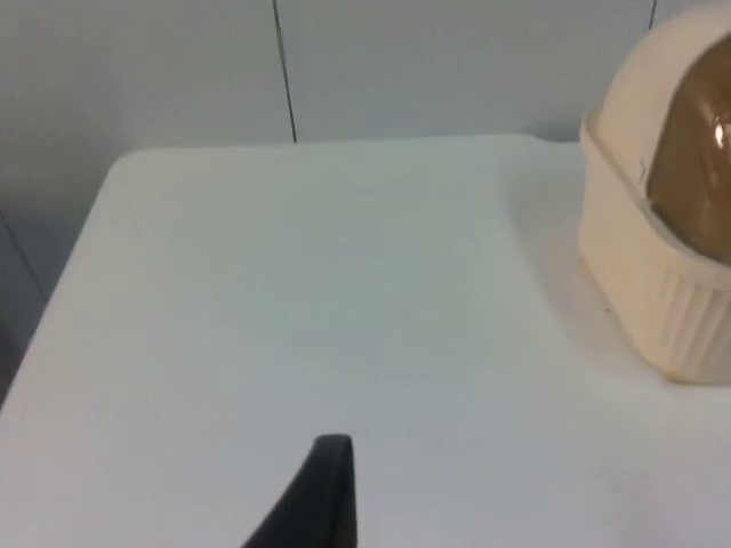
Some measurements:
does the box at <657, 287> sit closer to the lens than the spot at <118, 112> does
yes
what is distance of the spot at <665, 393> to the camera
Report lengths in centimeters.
approx. 54.3 centimeters
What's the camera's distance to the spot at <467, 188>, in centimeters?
approx. 76.5 centimeters
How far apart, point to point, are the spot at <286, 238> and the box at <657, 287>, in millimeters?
approx. 357 millimeters
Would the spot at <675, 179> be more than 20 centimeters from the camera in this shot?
yes
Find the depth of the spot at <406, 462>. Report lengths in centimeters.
approx. 50.0 centimeters
